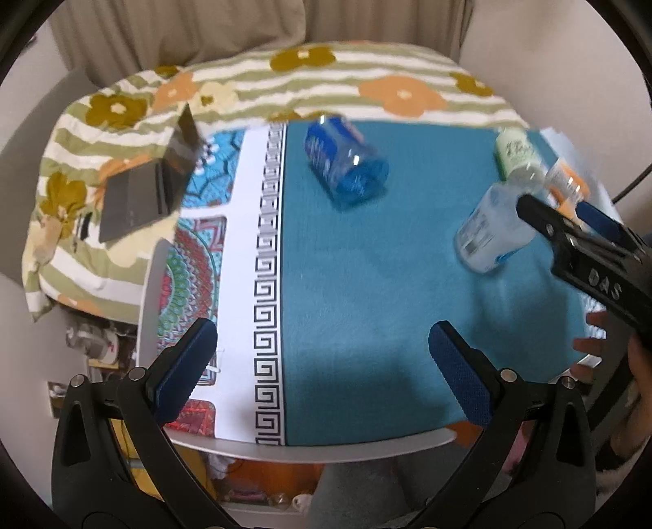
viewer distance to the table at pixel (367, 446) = 16.3 cm
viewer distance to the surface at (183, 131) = 65.3 cm
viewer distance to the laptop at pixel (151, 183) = 59.6 cm
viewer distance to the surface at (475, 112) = 65.3 cm
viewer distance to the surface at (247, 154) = 32.7 cm
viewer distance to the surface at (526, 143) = 24.6 cm
